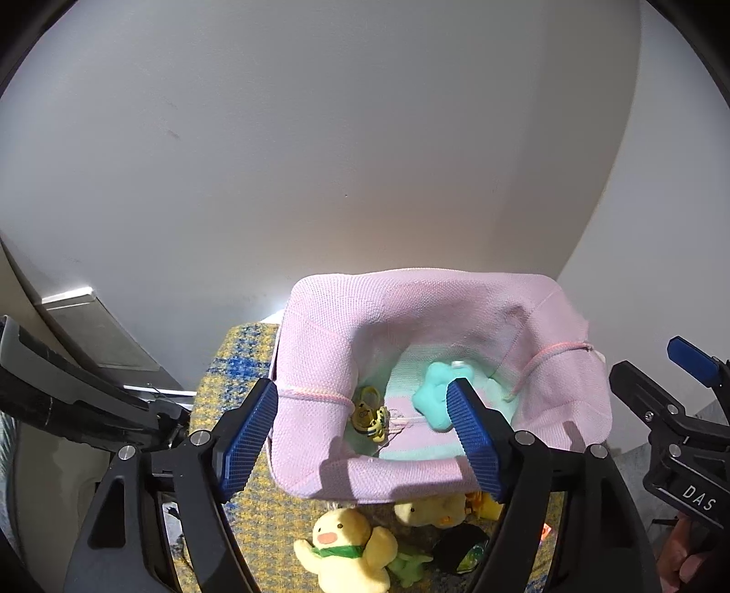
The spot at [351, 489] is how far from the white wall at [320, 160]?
30.2 cm
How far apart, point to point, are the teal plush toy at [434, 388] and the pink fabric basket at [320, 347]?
14.7 cm
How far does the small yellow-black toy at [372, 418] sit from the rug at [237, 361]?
19.9 cm
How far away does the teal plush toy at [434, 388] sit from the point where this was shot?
28.9 cm
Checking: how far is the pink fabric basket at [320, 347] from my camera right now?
21.3 cm
